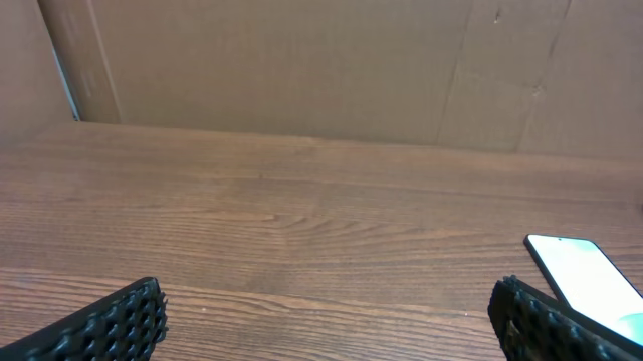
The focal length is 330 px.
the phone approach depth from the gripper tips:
17 cm
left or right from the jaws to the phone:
Right
